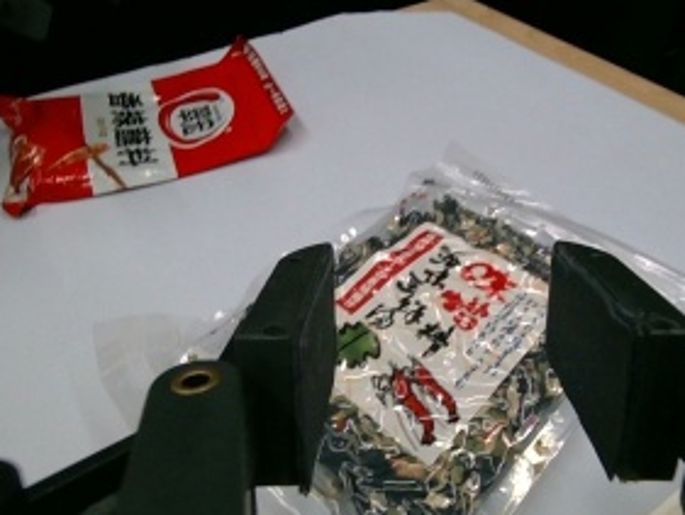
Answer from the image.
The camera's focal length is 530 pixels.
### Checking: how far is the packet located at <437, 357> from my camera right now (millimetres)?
About 254 millimetres from the camera.

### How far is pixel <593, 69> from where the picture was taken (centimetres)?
The camera is 49.6 centimetres from pixel <593, 69>.

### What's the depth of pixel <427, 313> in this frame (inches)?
Estimated at 10.7 inches.

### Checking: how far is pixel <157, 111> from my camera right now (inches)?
I'd estimate 18.4 inches.

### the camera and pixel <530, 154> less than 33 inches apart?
Yep.

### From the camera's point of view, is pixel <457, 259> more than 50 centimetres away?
Nope.

